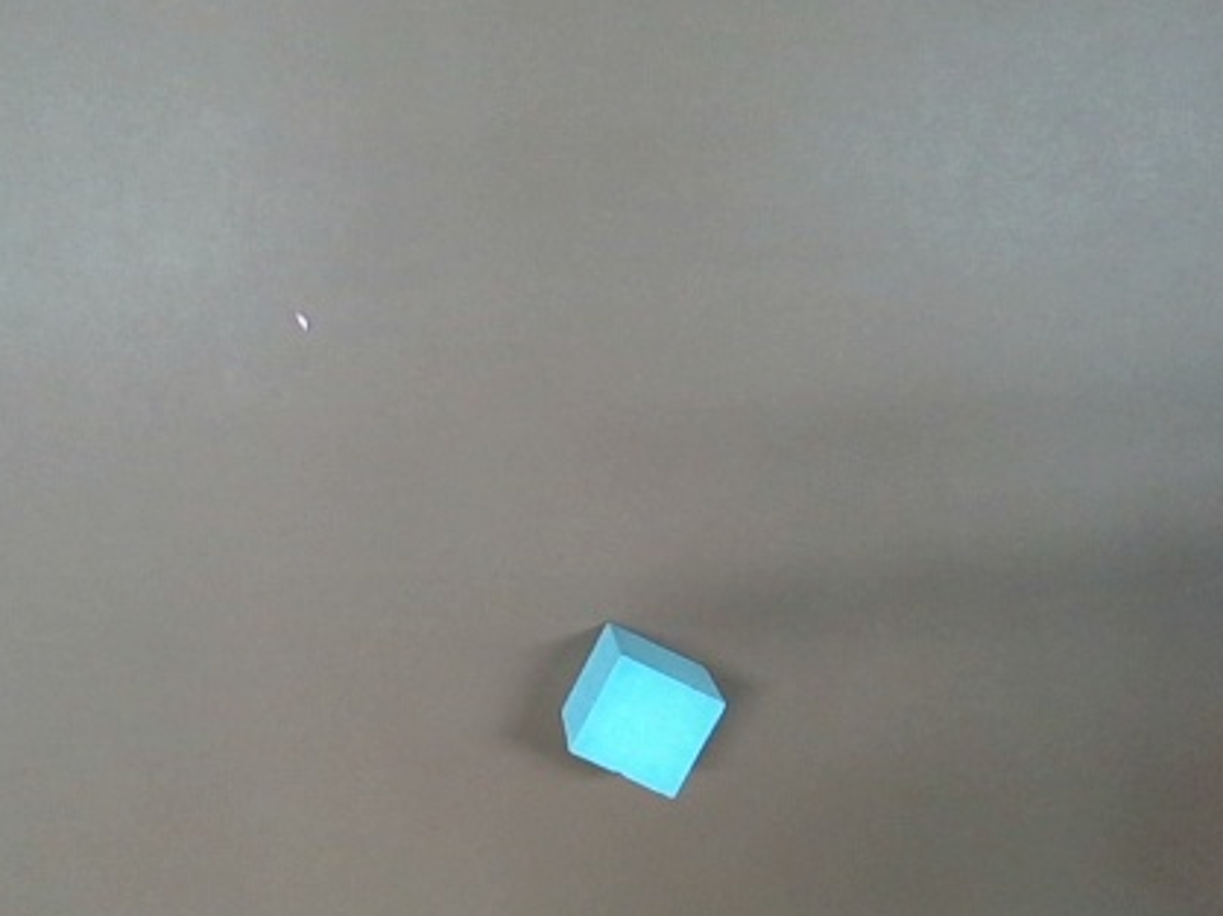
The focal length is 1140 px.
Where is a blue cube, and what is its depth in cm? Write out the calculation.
Pixel: (642, 709)
Edges: (577, 680), (703, 743)
Apparent size = √((703 − 577)² + (743 − 680)²) = 141 px
True size ≈ 7.3 cm
Distance = focal length × true size / apparent size = 1140 × 7.3 / 141 = 59.0 cm
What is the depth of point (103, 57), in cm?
56.7
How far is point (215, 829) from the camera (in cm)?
66.8
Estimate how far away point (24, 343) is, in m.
0.60
